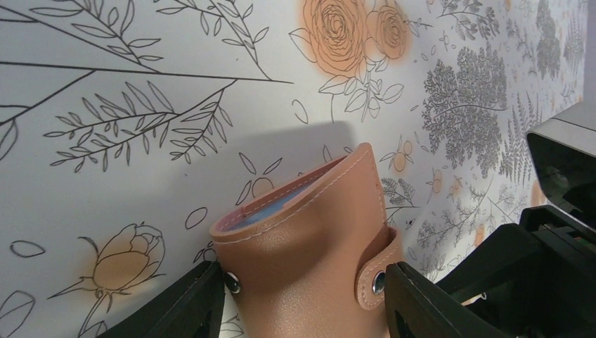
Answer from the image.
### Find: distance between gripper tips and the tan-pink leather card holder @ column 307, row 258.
0.006m

